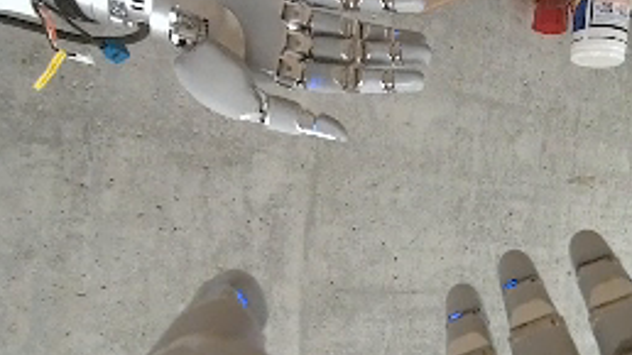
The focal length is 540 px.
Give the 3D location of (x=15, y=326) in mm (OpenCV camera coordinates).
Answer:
(-428, 208, 892)

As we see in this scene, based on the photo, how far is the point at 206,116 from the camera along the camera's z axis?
976 millimetres

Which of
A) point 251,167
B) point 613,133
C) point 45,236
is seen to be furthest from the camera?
point 613,133

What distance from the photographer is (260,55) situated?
0.43 metres

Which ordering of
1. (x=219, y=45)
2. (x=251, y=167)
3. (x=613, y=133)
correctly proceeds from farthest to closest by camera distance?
(x=613, y=133) → (x=251, y=167) → (x=219, y=45)

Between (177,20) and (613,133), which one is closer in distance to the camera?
(177,20)

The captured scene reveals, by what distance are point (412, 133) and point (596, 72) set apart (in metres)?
0.56

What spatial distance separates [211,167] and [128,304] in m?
0.24

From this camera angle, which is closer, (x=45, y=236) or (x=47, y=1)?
(x=47, y=1)

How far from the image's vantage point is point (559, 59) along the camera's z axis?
1.24 m

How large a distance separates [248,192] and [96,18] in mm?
581

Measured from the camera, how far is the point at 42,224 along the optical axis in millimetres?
902

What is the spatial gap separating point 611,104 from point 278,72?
117.7 cm

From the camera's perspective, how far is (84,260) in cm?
91.8

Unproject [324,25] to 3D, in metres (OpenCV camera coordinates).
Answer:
(0.011, -0.108, 0.446)

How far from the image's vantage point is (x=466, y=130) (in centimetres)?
114.9

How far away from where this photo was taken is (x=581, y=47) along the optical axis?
1018mm

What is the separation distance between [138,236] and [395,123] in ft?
1.64

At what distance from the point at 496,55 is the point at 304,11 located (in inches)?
33.25

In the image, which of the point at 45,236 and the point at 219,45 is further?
the point at 45,236

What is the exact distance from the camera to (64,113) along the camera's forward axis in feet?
3.00

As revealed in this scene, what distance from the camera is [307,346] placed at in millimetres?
1028

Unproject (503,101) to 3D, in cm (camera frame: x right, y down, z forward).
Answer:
(42.6, -15.8, 118.3)
